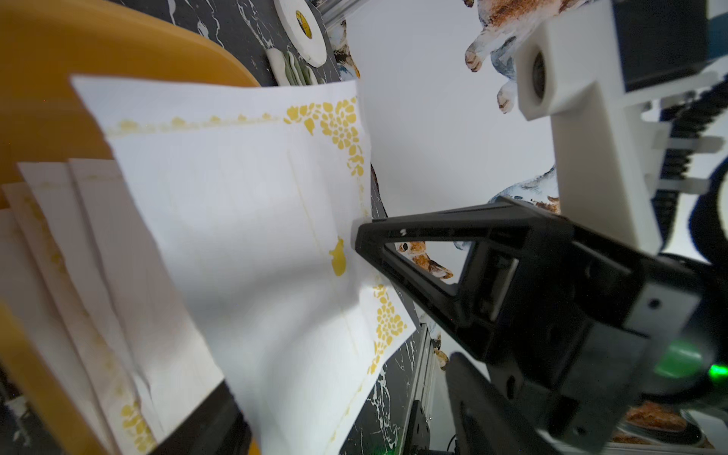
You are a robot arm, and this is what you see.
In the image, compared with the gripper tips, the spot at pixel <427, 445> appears lower.
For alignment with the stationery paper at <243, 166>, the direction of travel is left.
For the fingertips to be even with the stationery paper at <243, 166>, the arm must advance 0.4 inches.
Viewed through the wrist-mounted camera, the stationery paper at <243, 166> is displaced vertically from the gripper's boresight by 2.7 inches up.
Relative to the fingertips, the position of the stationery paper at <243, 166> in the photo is higher.
